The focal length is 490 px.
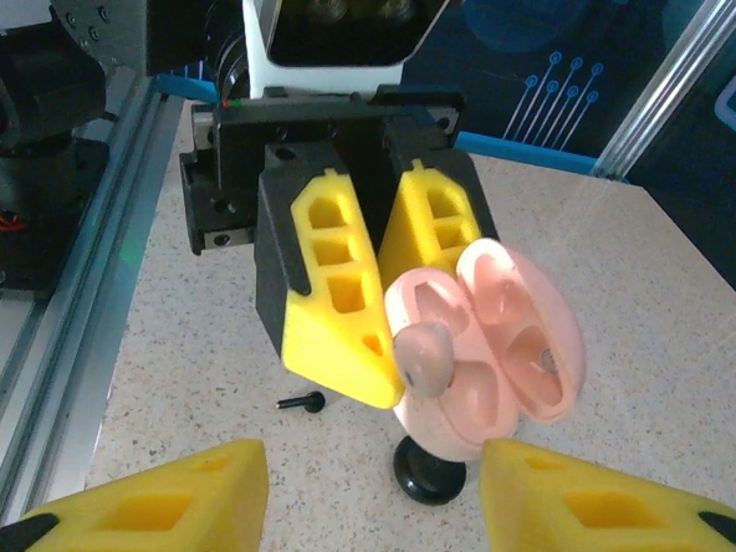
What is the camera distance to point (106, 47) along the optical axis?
22.6 centimetres

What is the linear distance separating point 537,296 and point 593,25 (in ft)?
2.383

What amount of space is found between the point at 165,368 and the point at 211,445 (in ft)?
0.214

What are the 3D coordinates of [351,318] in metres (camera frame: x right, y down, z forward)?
(-0.004, 0.011, 0.123)

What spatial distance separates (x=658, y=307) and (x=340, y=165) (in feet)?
1.767

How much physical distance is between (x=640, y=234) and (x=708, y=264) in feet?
0.323

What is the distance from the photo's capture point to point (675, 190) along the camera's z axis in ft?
2.428

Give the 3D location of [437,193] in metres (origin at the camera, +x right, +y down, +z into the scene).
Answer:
(0.021, -0.025, 0.149)

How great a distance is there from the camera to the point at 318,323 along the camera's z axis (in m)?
0.121

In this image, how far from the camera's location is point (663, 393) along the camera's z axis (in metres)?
0.452

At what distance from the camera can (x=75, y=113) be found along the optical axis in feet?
1.079

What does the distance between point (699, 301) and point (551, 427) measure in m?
0.337

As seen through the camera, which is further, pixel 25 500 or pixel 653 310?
pixel 653 310

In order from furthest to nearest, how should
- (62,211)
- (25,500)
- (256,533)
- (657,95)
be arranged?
(657,95)
(62,211)
(25,500)
(256,533)

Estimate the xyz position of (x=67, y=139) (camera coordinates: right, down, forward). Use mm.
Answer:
(-223, -101, 358)

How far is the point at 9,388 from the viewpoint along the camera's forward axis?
0.292 m

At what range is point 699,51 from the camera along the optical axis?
2.306 feet

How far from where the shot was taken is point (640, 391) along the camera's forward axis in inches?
17.51

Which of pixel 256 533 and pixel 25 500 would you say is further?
pixel 25 500

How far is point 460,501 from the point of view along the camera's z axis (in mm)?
320

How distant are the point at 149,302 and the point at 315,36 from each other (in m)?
0.298

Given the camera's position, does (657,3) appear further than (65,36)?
Yes

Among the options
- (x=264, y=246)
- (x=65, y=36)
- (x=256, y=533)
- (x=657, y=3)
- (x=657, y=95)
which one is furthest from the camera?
(x=657, y=95)
